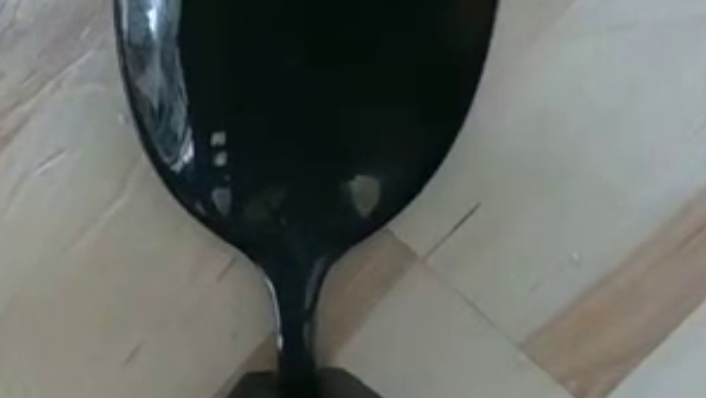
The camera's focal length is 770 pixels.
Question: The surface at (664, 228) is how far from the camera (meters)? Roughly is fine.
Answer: 0.11 m

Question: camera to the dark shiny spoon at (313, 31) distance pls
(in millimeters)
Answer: 91 mm

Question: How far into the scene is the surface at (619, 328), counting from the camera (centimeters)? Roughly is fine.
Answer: 11 cm

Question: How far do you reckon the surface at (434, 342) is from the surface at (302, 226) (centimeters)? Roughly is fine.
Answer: 3 cm

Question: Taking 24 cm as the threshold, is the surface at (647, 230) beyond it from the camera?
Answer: no

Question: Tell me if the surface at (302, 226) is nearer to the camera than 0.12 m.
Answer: yes

